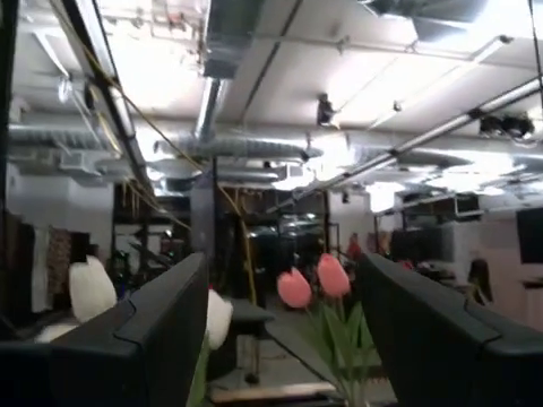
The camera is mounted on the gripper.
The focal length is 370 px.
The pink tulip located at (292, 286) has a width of 0.036 metres.
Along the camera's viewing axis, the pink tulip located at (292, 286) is 0.454 metres out.
